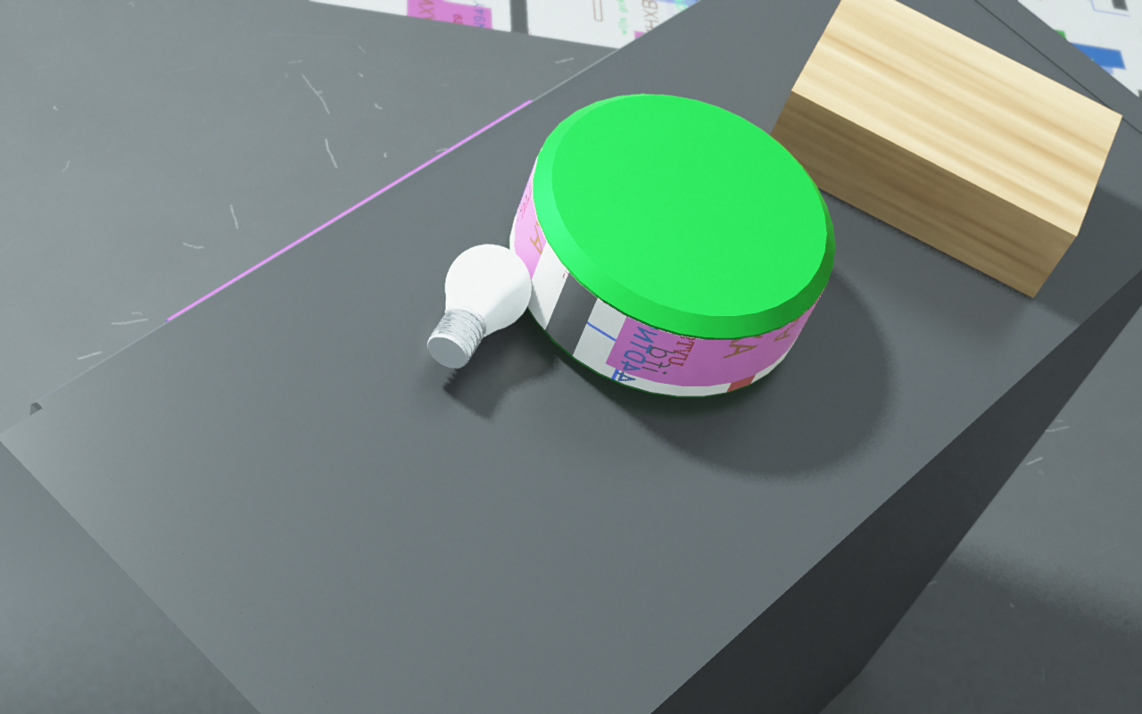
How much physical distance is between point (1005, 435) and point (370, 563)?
0.842ft

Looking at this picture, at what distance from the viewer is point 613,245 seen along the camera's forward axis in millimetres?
543

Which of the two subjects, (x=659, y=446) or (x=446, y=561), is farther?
(x=659, y=446)

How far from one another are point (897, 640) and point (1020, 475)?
0.127m

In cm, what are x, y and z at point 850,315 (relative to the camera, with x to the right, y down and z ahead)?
(8.0, -1.2, 59.9)

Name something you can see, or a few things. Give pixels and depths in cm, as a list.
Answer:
- can (672,244): 54.9 cm

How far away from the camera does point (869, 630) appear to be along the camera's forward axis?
81.0 cm

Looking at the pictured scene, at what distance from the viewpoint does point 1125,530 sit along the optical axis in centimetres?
102.1

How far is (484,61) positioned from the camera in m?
1.100

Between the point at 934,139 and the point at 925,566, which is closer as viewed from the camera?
the point at 934,139

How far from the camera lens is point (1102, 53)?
103.89 inches

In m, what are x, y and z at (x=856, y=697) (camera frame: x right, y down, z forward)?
(0.126, 0.150, 0.923)

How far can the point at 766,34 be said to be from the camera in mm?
662

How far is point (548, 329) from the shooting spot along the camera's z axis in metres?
0.559

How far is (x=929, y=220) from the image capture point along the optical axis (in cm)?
61.8

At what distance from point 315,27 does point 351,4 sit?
1286 mm

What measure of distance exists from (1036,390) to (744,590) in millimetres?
167

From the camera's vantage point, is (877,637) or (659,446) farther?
(877,637)
